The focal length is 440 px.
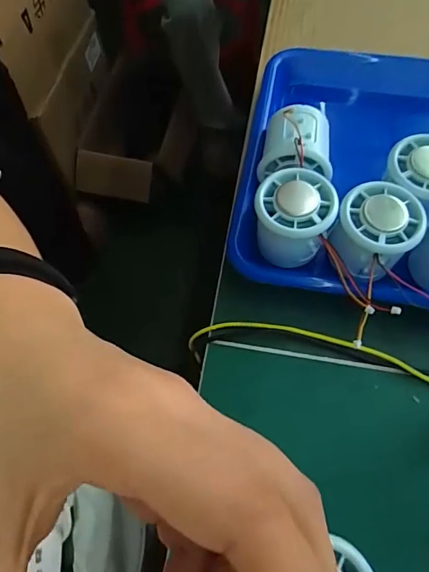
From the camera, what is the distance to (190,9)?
1.050 m

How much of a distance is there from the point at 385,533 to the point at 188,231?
3.101ft

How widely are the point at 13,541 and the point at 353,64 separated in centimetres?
43.9

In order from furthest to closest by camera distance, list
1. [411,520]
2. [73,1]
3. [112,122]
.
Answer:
[112,122] → [73,1] → [411,520]

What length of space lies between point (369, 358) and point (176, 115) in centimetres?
106.2

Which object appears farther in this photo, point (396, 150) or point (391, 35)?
point (391, 35)

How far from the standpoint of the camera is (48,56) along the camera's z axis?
0.931m

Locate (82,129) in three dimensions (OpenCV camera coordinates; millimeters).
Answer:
(-337, -400, 1122)

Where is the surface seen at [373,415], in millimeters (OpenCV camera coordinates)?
(112, 91, 311)

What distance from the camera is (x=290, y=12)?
48.1cm

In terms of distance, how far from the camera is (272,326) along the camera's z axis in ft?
1.067

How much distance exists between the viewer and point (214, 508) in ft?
0.307

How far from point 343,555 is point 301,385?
119 mm

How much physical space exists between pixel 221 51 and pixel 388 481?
3.742 ft

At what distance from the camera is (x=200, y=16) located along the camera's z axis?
1.060m

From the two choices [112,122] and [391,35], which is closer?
[391,35]

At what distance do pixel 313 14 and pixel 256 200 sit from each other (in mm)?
308

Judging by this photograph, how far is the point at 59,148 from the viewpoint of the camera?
3.420 feet

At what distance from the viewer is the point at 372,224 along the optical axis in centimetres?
29.3

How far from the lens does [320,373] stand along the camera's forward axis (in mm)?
322

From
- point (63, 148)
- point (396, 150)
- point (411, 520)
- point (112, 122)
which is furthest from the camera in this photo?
point (112, 122)

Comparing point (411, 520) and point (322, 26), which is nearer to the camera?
point (411, 520)

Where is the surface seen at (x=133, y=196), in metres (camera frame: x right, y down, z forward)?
(-0.208, -0.231, 1.135)
